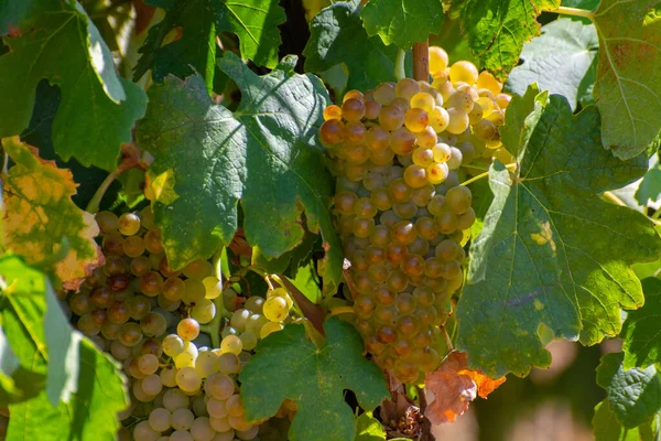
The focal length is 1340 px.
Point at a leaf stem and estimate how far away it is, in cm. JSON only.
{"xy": [485, 174], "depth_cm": 80.3}
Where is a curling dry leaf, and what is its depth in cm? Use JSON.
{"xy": [455, 388], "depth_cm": 81.1}
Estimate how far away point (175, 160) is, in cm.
76.0
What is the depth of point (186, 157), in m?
0.76
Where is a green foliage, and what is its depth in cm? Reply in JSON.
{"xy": [239, 164], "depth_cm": 77.6}
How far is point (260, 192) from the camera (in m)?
0.78
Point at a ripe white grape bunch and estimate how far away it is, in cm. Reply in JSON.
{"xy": [409, 200], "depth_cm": 78.4}
